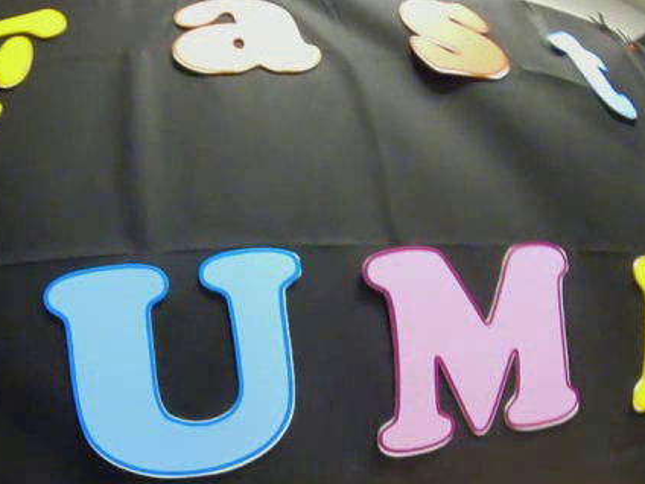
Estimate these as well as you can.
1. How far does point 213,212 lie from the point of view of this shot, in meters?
0.619 meters
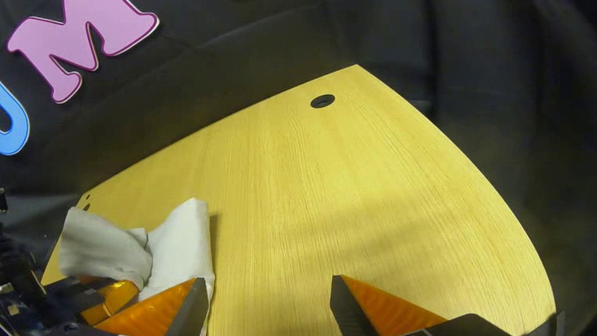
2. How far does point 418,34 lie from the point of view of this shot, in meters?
0.466 meters
